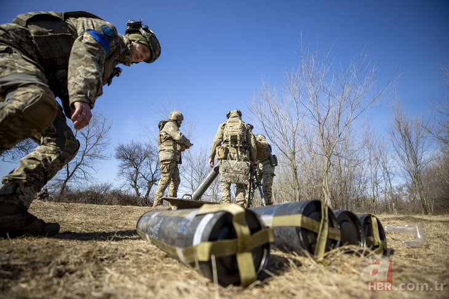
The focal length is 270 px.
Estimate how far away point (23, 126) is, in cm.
156.7
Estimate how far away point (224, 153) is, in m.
4.425
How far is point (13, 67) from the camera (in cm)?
163.5
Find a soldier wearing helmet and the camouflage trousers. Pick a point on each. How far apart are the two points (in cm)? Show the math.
Soldier wearing helmet: at (235, 151), depth ~ 450.5 cm
Camouflage trousers: at (238, 186), depth ~ 430.6 cm
Gap in the image plane ~ 56.3 cm
Depth gap = 450.5 - 430.6 = 19.9 cm
Distance = sqrt(gap in the image plane**2 + depth gap**2) = sqrt(56.3**2 + 19.9**2) = 59.7 cm
